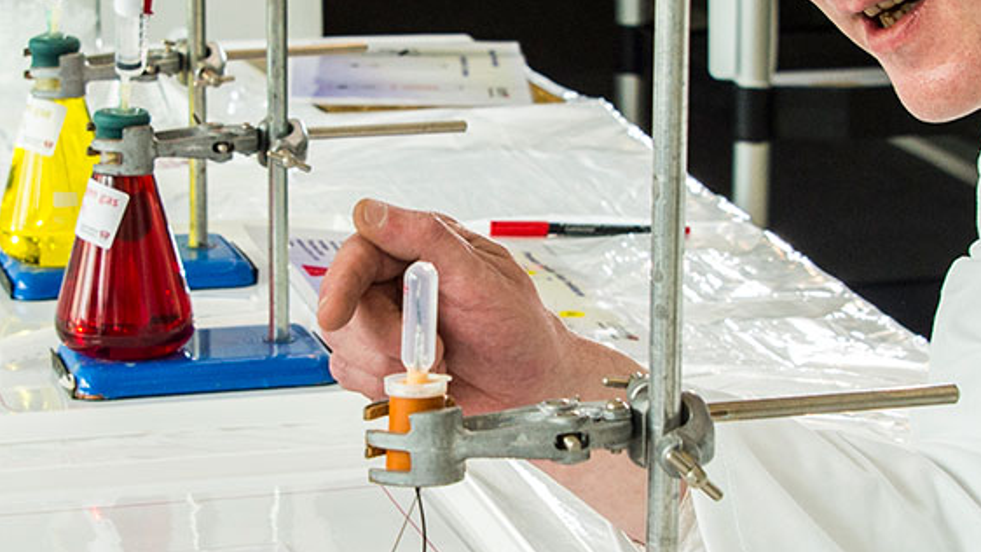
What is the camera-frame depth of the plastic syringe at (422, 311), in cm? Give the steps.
Opposite edges: (419, 261), (419, 375)
Physical size parallel to the image plane ≈ 4.9 cm
Apparent size = 375 − 261 = 114 px
Focal length ≈ 2080 px
Depth = focal length × physical size ÷ apparent size = 2080 × 4.9 ÷ 114 = 89.4 cm
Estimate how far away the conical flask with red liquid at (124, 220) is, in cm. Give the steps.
Opposite edges: (140, 109), (102, 361)
Physical size parallel to the image plane ≈ 18.2 cm
Apparent size = √((140 − 102)² + (361 − 109)²) = 255 px
Depth = focal length × physical size ÷ apparent size = 2080 × 18.2 ÷ 255 = 148.5 cm
